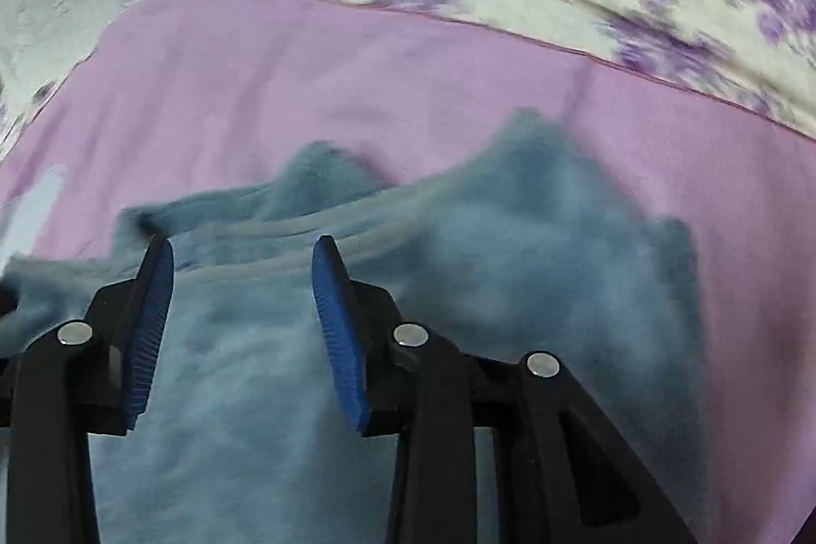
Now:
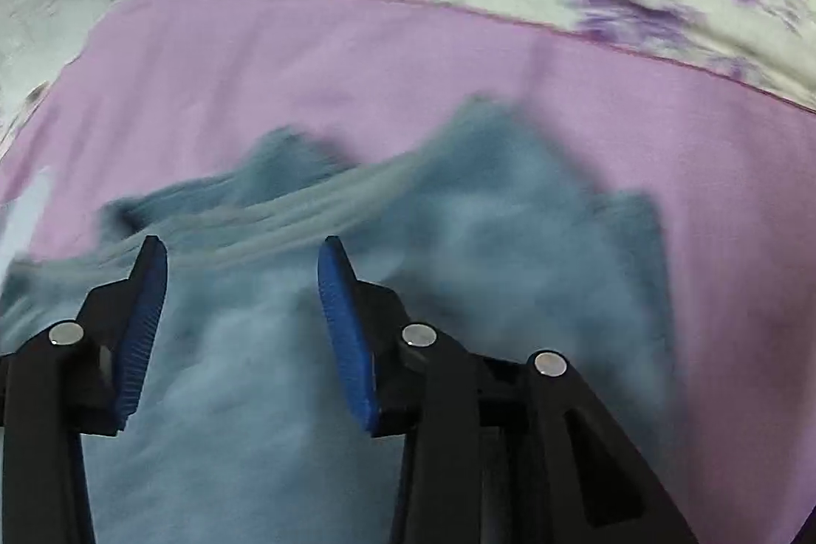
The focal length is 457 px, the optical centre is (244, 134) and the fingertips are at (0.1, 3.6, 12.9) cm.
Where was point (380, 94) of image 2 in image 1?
[417, 112]
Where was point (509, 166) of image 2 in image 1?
[550, 190]
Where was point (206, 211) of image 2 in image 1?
[236, 223]
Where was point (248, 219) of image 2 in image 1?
[282, 233]
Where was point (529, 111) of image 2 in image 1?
[569, 136]
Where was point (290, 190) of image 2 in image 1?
[329, 206]
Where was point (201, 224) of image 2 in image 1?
[230, 236]
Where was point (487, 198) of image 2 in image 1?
[527, 220]
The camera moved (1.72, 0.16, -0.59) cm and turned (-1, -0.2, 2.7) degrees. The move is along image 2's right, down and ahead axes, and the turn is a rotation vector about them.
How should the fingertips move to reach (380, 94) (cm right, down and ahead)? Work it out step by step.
Same point in image 1: (417, 112)
Lens distortion: too large to triangulate
Estimated depth ≈ 21.2 cm
Right of the camera ≈ 6.6 cm
Down from the camera ≈ -1.9 cm
From the fingertips = (right, down, depth) − fingertips = (6.6, -1.9, 21.2) − (0.1, 3.6, 12.9) = (6.5, -5.5, 8.3) cm
Between the fingers? no
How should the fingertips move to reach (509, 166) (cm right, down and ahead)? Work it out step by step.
Same point in image 1: (550, 190)
Lens distortion: too large to triangulate
Estimated depth ≈ 11.4 cm
Right of the camera ≈ 7.6 cm
Down from the camera ≈ 0.9 cm
From the fingertips = (right, down, depth) − fingertips = (7.6, 0.9, 11.4) − (0.1, 3.6, 12.9) = (7.5, -2.7, -1.5) cm
Between the fingers? no
